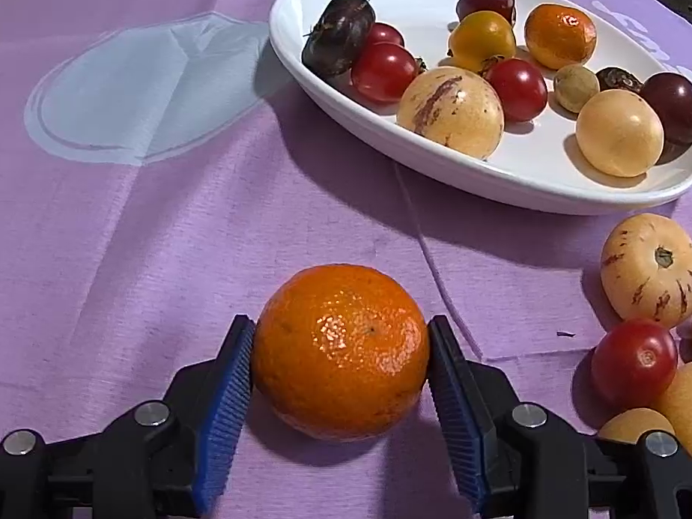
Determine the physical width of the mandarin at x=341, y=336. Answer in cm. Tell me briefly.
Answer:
The mandarin at x=341, y=336 has a width of 4.1 cm.
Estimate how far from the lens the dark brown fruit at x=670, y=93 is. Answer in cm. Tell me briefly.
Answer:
From the viewpoint of this photo, the dark brown fruit at x=670, y=93 is 19.0 cm away.
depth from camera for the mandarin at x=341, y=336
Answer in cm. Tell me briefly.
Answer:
The distance between the lens and the mandarin at x=341, y=336 is 10.1 cm.
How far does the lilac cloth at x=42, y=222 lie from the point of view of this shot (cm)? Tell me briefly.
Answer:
In camera coordinates, the lilac cloth at x=42, y=222 has a depth of 16.5 cm.
